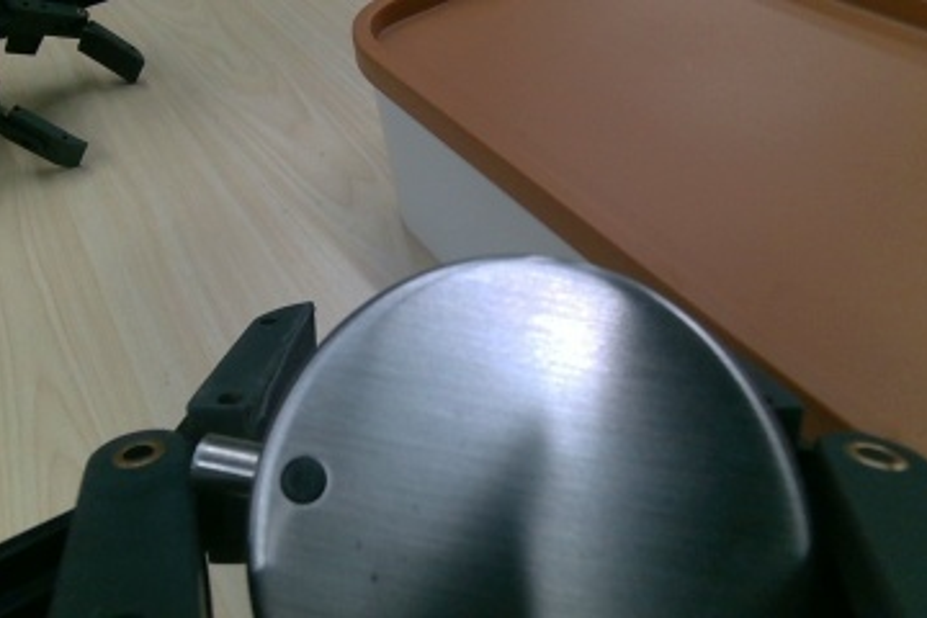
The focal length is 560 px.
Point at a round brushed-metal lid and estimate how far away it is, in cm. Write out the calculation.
Pixel: (529, 464)
Endpoints: (268, 438), (780, 435)
Span in the image = √((780 - 268)² + (438 - 435)²) = 512 px
Real span ≈ 6.1 cm
Distance from the camera = focal length × real span / span in the image = 560 × 6.1 / 512 = 6.7 cm
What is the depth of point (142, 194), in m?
0.32
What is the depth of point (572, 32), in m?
0.22
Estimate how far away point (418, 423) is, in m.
0.07
